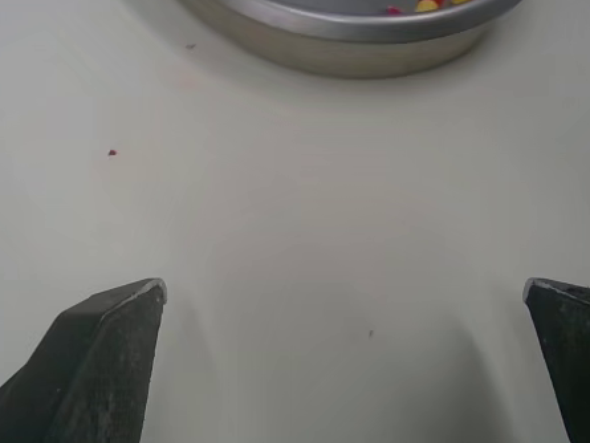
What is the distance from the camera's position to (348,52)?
147 mm

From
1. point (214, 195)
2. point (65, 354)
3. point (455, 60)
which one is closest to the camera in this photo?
point (65, 354)

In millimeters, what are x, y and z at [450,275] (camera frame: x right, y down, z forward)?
(37, 13, 125)

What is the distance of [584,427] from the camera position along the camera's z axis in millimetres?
80

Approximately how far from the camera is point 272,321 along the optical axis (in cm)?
11.7

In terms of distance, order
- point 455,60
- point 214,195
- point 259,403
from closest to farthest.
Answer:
point 259,403 < point 214,195 < point 455,60

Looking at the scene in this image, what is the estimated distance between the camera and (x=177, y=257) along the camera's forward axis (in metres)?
0.123

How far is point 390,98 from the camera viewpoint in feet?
0.501

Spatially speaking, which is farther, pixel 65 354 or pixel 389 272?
pixel 389 272

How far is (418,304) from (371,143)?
0.048m

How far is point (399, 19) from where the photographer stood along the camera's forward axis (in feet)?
0.458

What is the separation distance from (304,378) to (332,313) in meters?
0.016

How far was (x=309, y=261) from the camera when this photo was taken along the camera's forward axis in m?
0.125

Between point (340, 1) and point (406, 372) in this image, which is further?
point (340, 1)

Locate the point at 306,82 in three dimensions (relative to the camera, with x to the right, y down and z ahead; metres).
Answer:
(0.004, -0.040, 0.154)

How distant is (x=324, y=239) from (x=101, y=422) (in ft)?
0.232

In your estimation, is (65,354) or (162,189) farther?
(162,189)

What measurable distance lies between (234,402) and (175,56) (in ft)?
0.333

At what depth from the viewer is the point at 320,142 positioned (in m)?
0.143

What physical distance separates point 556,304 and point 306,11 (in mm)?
95

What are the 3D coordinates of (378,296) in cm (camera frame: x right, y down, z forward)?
(2.0, 1.8, 12.1)

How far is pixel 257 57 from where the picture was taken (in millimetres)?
159

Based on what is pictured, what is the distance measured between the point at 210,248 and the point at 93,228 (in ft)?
0.093
